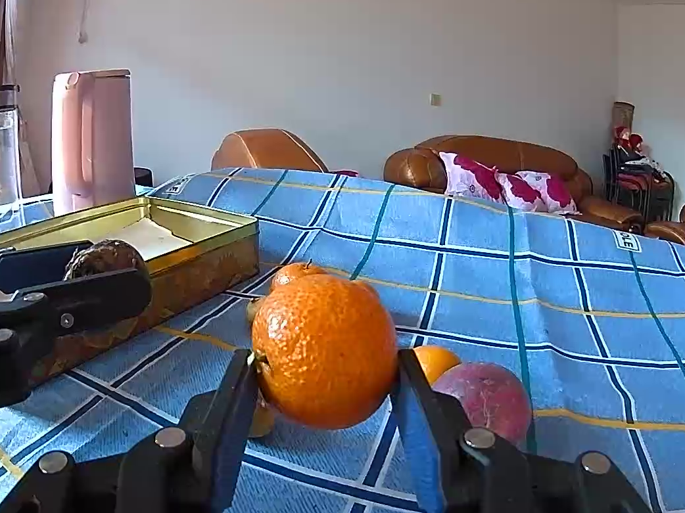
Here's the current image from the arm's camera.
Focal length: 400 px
**To grasp the orange seen at <321, 335>, what opening width is needed?**
3.7cm.

**How much distance separates the camera from the cloth seen at <653, 359>?**
23.6cm.

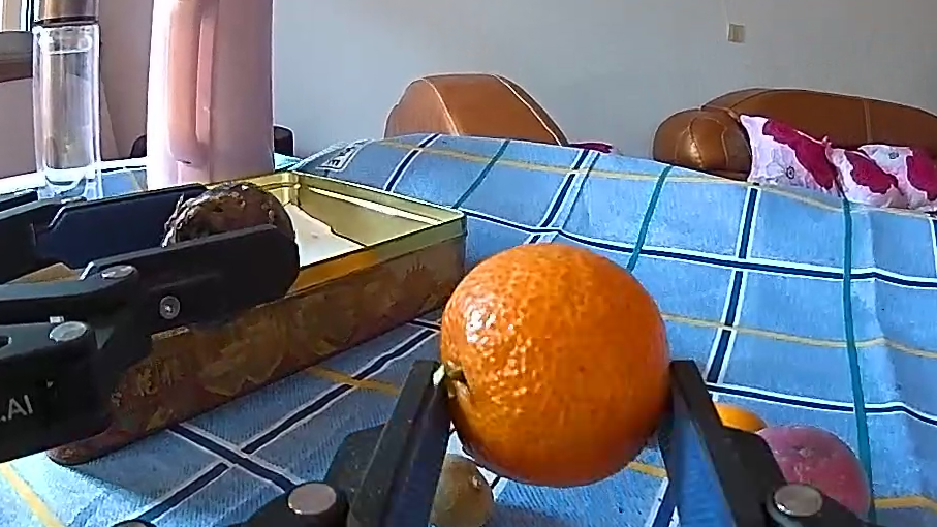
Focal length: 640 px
**How much distance separates the camera from the pink kettle?**
47.8cm.

